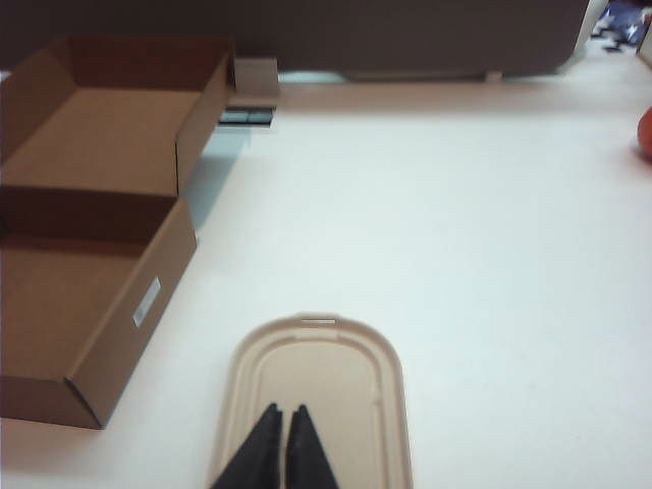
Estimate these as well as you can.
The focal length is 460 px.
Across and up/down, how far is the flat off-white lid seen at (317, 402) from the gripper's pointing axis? Aligning the claw with the flat off-white lid seen at (317, 402) in the tool frame takes 4 mm to the left and 183 mm down.
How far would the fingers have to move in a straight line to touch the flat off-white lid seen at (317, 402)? Around 240 mm to the flat off-white lid seen at (317, 402).
